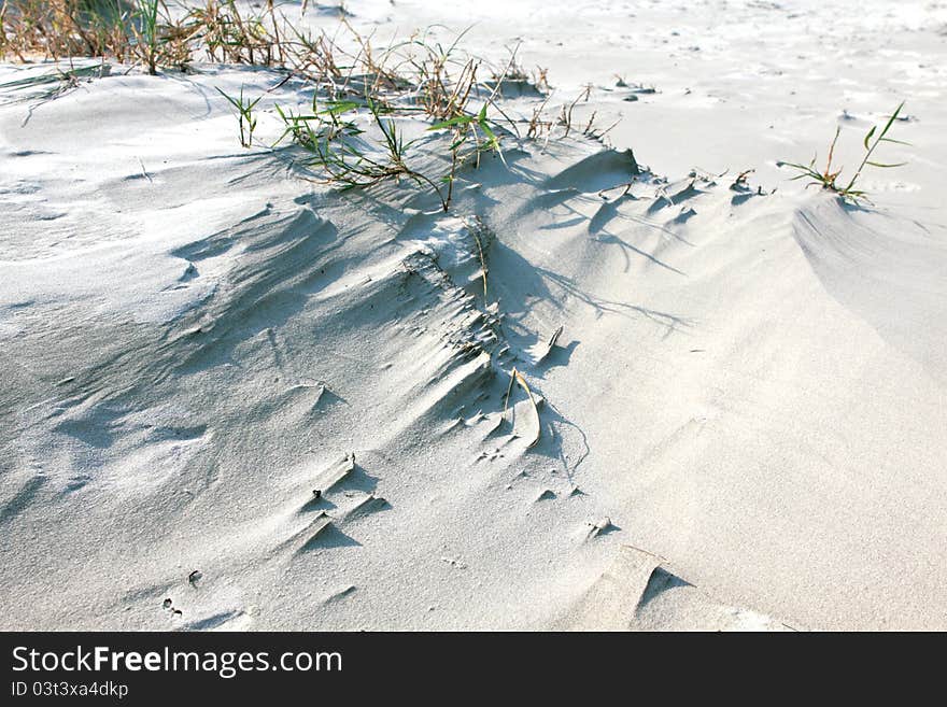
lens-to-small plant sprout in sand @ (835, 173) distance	136.6 centimeters
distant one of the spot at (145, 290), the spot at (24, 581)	the spot at (145, 290)
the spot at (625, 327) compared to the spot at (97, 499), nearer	the spot at (97, 499)
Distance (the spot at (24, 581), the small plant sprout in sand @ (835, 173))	100.8 centimeters
